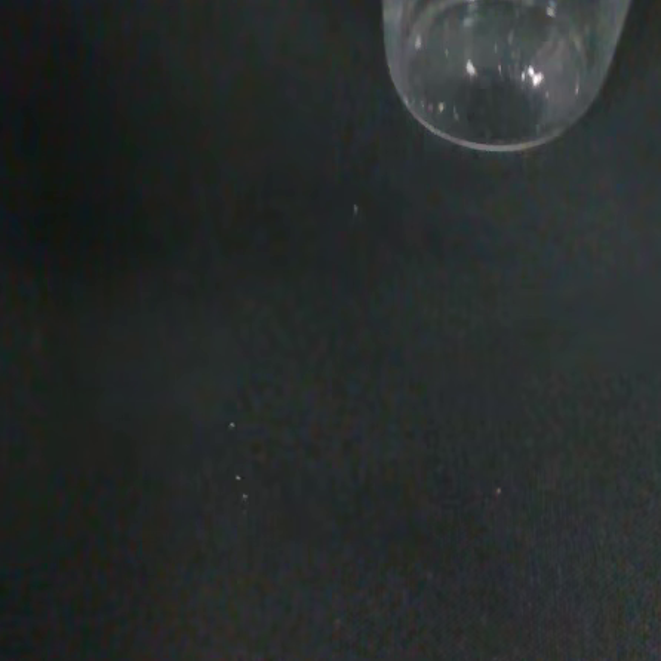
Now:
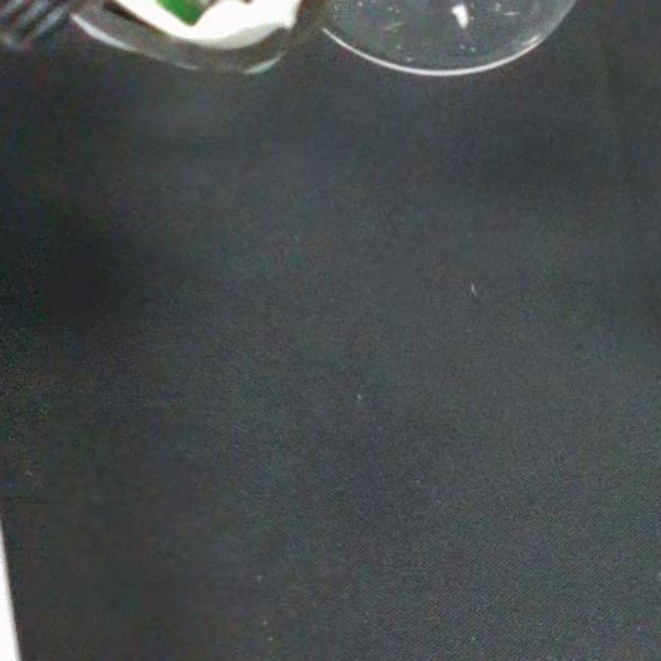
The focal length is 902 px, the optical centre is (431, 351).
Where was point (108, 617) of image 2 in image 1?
[63, 472]
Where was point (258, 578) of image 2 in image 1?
[239, 424]
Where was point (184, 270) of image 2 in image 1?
[144, 65]
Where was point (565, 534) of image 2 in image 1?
[623, 361]
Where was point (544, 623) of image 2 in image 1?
[596, 468]
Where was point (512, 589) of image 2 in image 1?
[554, 429]
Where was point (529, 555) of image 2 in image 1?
[577, 387]
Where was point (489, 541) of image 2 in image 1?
[525, 373]
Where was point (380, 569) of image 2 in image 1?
[388, 410]
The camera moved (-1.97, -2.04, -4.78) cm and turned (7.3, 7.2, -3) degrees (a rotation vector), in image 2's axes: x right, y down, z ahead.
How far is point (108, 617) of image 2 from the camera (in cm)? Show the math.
Match in image 1: (63, 472)
Lens distortion: small
Corrected for the turn = (63, 472) rotated by (-7.3, -7.2, 3) degrees = (-99, 579)
Shift in x = -99 - 108 = -207 px
Pixels from centre = -99 - 431 = -530 px
Depth = (focal length × move right - pixels from centre × move ahead) / shift = (902 × (-1.97) - (-530) × (-4.78)) / (-207) = (-1776.94 - 2533.4) / (-207) = -4310.34 / (-207) = 20.8 cm
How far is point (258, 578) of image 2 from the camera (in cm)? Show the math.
Match in image 1: (239, 424)
Lens distortion: small
Corrected for the turn = (239, 424) rotated by (-7.3, -7.2, 3) degrees = (105, 533)
Shift in x = 105 - 258 = -153 px
Pixels from centre = 105 - 431 = -326 px
Depth = (focal length × move right - pixels from centre × move ahead) / shift = (902 × (-1.97) - (-326) × (-4.78)) / (-153) = (-1776.94 - 1558.28) / (-153) = -3335.22 / (-153) = 21.8 cm
